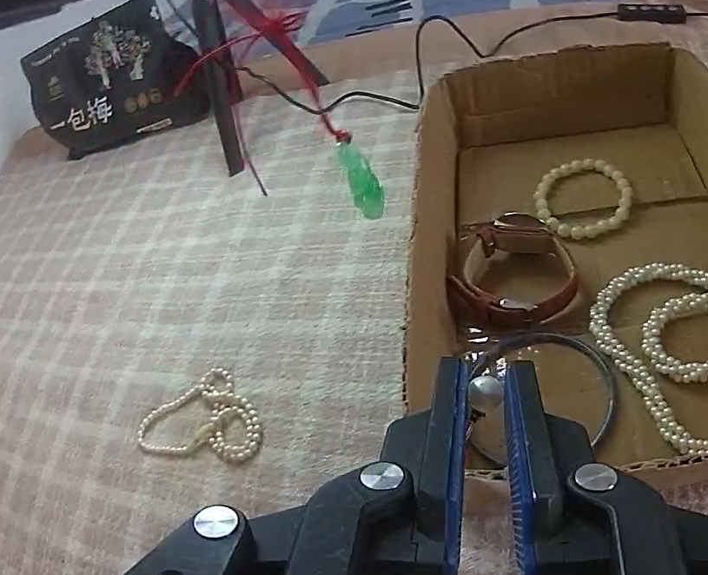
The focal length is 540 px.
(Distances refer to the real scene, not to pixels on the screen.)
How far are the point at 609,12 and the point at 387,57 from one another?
0.23 meters

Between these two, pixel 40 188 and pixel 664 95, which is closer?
pixel 664 95

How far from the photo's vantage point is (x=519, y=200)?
30.8cm

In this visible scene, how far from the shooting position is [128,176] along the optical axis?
516 millimetres

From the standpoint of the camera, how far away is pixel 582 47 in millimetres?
291

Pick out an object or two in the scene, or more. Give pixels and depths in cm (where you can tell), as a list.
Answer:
- tripod [219,77]: 42.7 cm
- pearl bracelet [583,198]
- black bag [112,85]: 52.6 cm
- loose pearl necklace [208,415]
- brown-strap watch [516,272]: 27.7 cm
- green pendant [364,181]

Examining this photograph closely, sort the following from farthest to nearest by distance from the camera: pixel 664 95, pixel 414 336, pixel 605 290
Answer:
pixel 664 95, pixel 605 290, pixel 414 336

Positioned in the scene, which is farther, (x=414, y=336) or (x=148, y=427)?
(x=148, y=427)

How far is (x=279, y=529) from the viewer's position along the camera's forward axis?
7.8 cm

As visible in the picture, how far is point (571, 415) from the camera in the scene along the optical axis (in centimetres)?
21.6

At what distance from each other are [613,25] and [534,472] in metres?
0.48

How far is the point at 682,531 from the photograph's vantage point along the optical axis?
6.4cm

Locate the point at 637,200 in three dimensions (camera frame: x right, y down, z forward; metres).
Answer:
(0.163, -0.049, 0.276)

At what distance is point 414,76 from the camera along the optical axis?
1.482 ft

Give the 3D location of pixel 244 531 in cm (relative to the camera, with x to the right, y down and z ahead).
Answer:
(-1.8, 3.6, 7.3)

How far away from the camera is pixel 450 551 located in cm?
7.1

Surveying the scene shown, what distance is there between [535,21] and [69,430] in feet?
1.76

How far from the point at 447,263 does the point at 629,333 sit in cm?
9.9
